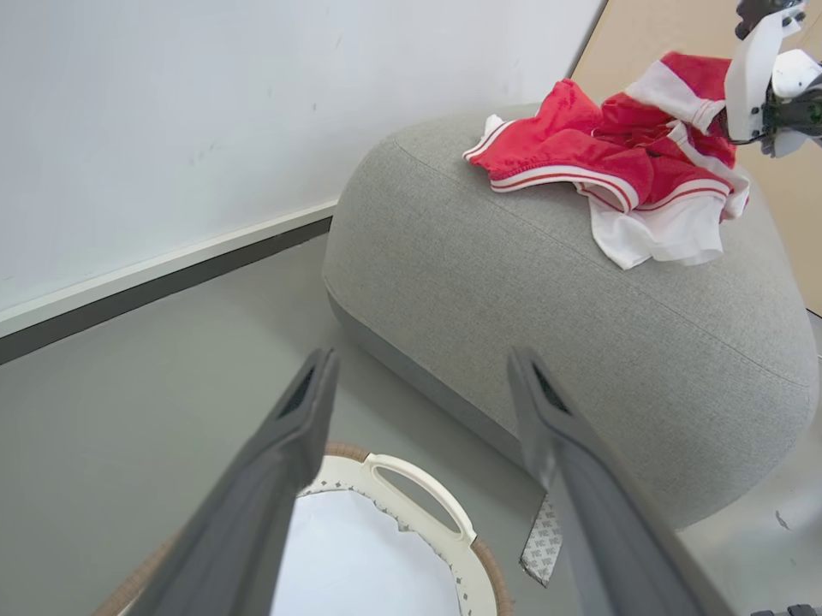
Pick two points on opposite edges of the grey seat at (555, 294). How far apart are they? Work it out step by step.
True span ≈ 53.8 cm
Opposite edges: (338, 209), (818, 397)
Span in pixels = √((818 - 338)² + (397 - 209)²) = 516 px
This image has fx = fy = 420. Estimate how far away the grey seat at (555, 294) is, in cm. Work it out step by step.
Distance from the camera = focal length × true span / span in pixels = 420 × 53.8 / 516 = 43.8 cm
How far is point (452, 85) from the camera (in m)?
0.92
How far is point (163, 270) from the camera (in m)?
0.58
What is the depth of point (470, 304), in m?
0.45
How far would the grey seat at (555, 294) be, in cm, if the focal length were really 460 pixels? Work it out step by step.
Distance from the camera = focal length × true span / span in pixels = 460 × 53.8 / 516 = 48.0 cm
